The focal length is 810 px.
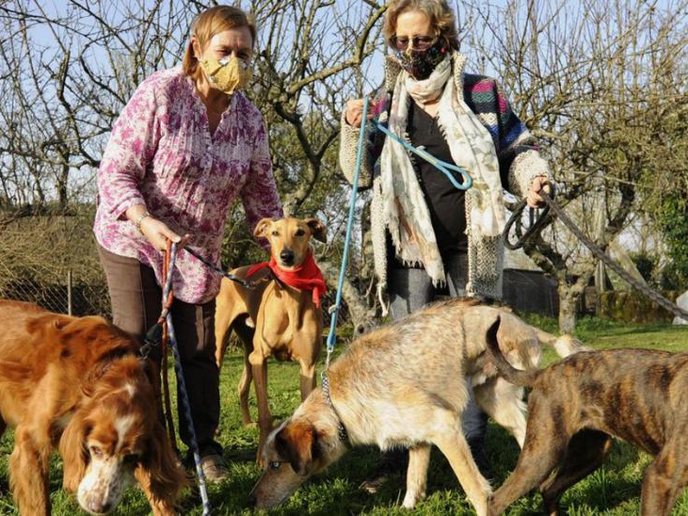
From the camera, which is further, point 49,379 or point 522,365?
point 522,365

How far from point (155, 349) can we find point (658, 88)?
34.4ft

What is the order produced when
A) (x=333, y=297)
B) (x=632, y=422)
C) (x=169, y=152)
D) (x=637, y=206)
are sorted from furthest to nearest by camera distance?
(x=637, y=206), (x=333, y=297), (x=169, y=152), (x=632, y=422)

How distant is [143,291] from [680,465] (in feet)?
8.52

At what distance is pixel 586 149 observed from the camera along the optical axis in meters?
13.2

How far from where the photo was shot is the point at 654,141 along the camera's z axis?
41.7ft

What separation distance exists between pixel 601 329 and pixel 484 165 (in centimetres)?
1717

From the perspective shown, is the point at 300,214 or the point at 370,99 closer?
the point at 370,99

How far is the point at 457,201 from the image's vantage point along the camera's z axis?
4289 millimetres

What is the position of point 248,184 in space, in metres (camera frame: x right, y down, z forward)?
(-0.55, -0.42, 4.59)

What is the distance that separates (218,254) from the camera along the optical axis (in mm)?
4442

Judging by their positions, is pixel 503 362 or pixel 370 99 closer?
pixel 503 362

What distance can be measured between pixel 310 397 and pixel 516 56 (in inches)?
384

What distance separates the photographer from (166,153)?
3950 millimetres

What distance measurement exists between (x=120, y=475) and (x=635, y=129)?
441 inches

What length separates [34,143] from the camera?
14417 millimetres

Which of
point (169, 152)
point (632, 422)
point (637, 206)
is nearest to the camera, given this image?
point (632, 422)

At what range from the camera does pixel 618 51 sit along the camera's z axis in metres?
12.0

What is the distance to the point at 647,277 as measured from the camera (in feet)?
84.4

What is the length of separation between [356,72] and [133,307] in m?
7.92

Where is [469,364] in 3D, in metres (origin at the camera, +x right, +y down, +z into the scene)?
(0.65, 0.55, 4.16)

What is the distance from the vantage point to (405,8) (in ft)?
13.2

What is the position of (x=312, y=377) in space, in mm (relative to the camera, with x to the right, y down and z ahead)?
(-238, 912, 6172)
